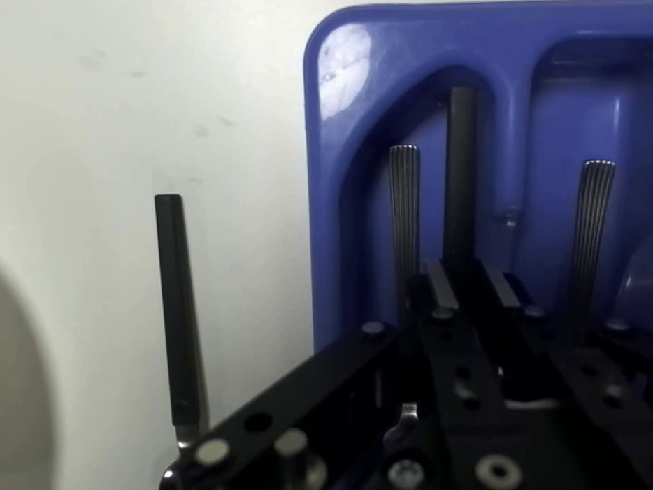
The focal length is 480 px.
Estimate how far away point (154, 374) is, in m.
0.24
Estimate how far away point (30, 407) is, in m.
0.25
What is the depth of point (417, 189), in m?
0.21
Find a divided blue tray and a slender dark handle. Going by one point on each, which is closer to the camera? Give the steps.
Divided blue tray: pixel (607, 78), depth ≈ 20.0 cm
Slender dark handle: pixel (169, 205), depth ≈ 22.0 cm
Depths: 20.0 < 22.0
Closer to the camera: divided blue tray
